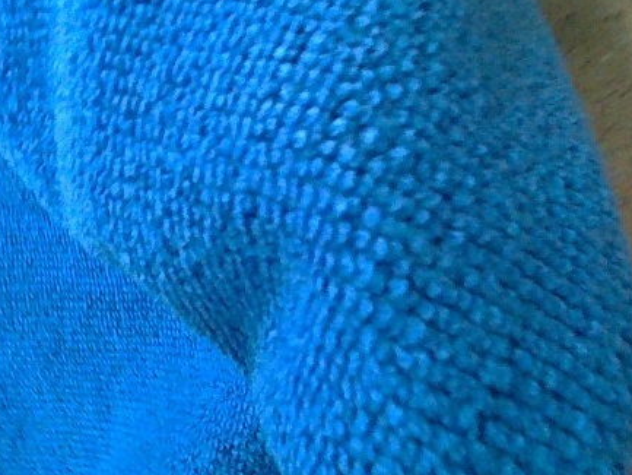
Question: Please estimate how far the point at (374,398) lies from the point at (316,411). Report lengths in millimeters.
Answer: Estimated: 7 mm.

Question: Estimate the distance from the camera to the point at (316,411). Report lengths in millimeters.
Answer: Estimated at 63 mm.

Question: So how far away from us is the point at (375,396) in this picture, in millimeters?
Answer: About 61 mm.

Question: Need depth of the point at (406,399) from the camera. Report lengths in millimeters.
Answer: The depth is 60 mm.

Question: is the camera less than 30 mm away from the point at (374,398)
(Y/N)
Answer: N

